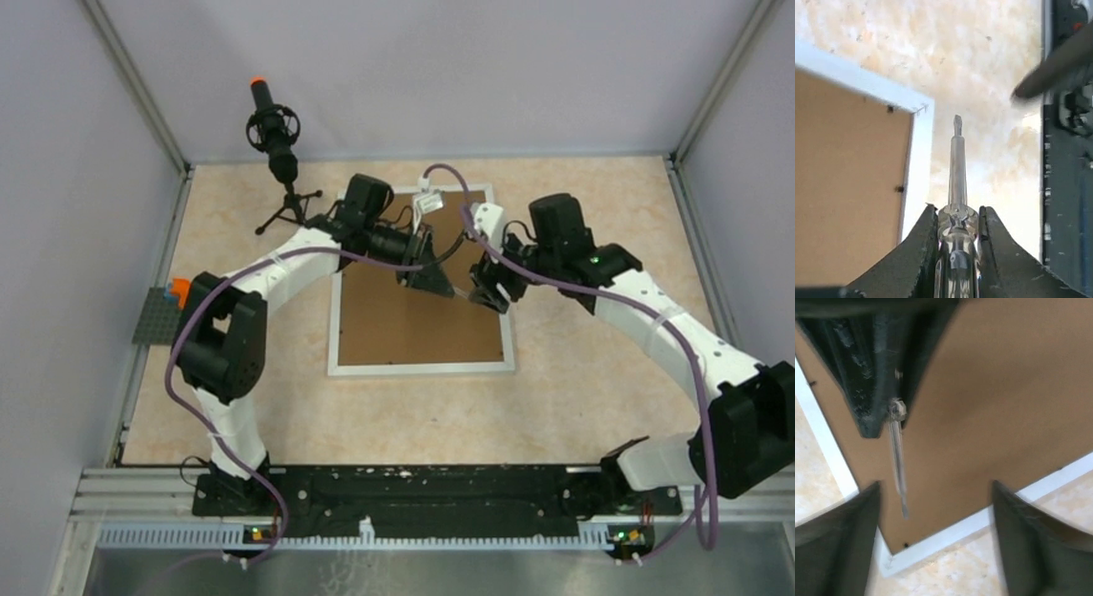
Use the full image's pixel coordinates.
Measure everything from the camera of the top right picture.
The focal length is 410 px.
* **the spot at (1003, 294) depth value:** 8cm.
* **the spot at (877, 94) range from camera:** 29cm.
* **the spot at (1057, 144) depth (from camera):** 46cm.
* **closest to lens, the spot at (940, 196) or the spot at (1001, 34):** The spot at (940, 196).
